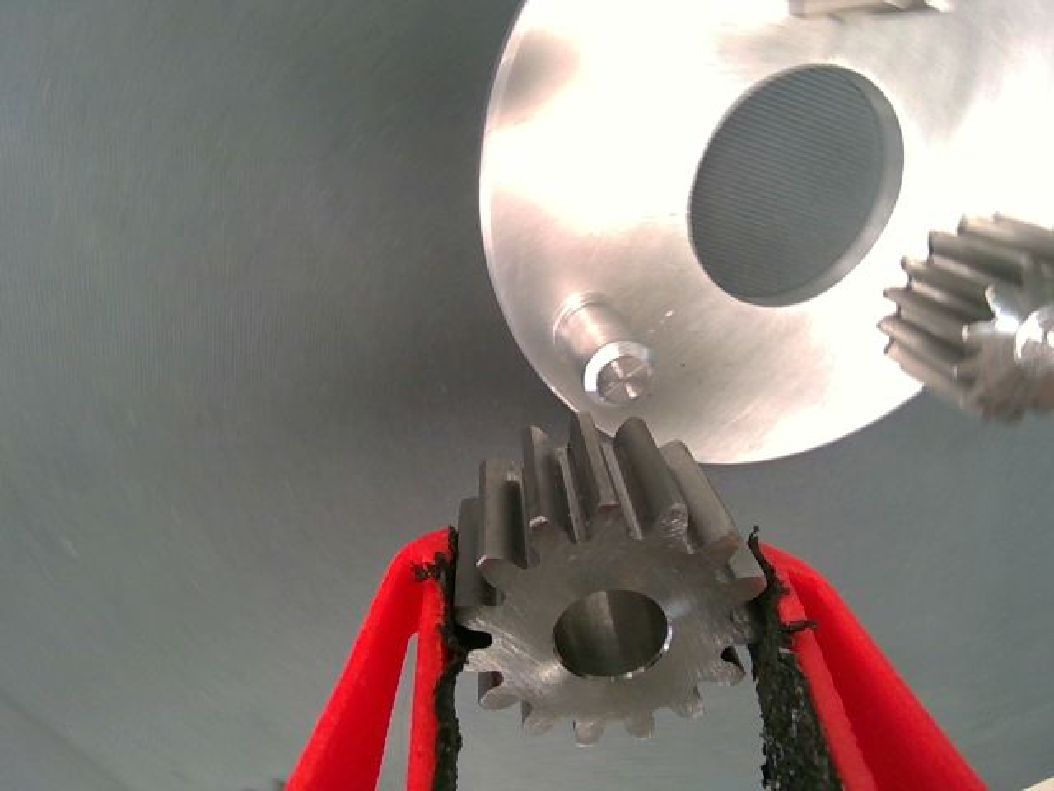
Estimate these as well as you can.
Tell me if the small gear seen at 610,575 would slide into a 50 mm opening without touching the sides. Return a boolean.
True
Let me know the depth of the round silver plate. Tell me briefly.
That's 127 mm.
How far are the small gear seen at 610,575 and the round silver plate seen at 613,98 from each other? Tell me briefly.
Around 95 mm, point to point.
